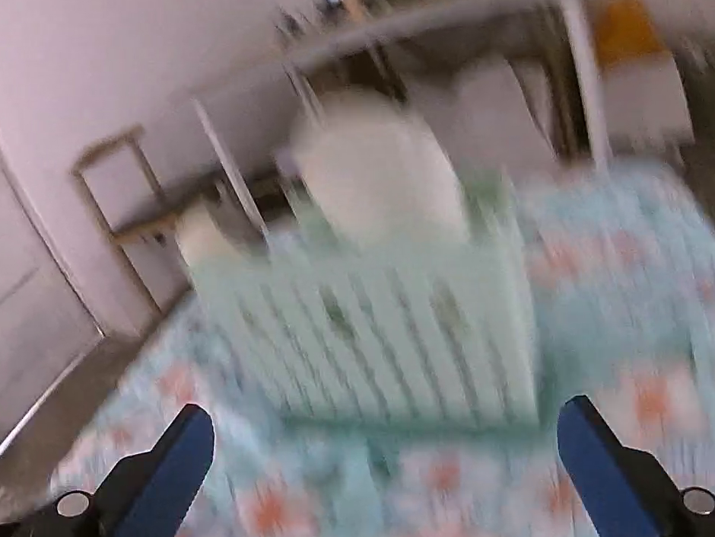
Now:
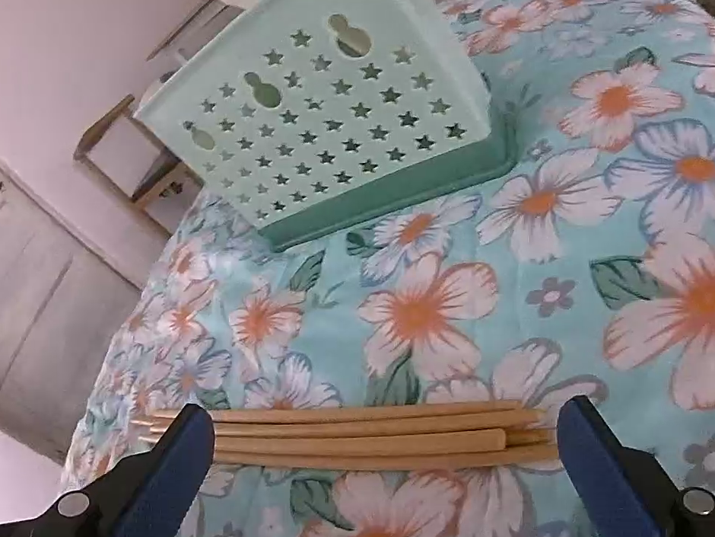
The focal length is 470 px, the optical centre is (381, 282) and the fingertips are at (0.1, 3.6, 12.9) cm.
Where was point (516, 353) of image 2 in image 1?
out of view
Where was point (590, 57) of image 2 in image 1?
[636, 336]
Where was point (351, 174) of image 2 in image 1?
[391, 404]
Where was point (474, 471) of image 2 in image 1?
out of view
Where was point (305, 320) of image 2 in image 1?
[322, 534]
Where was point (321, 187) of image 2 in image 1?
[354, 399]
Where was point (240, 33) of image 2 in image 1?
[333, 252]
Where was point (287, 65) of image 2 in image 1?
[367, 294]
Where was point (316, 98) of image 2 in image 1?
[383, 331]
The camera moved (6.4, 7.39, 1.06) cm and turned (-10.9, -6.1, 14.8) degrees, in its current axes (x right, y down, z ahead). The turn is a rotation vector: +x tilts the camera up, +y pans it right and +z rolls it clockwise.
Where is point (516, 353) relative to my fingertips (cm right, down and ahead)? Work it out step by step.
In image 1: out of view, so can't triangulate
Depth ~ 16.4 cm
Right of the camera ~ 4.9 cm
Down from the camera ~ 2.6 cm
Offset = (right, down, depth) - fingertips = (4.9, 2.6, 16.4) - (0.1, 3.6, 12.9) = (4.8, -1.0, 3.5) cm
Would the fingertips close on that exact spot? no
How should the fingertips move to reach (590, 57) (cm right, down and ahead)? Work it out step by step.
In image 1: (636, 336)
Lens distortion: too large to triangulate
Depth ~ 23.5 cm
Right of the camera ~ 12.4 cm
Down from the camera ~ -13.3 cm
Offset = (right, down, depth) - fingertips = (12.4, -13.3, 23.5) - (0.1, 3.6, 12.9) = (12.3, -16.9, 10.6) cm
Would the fingertips close on that exact spot? no
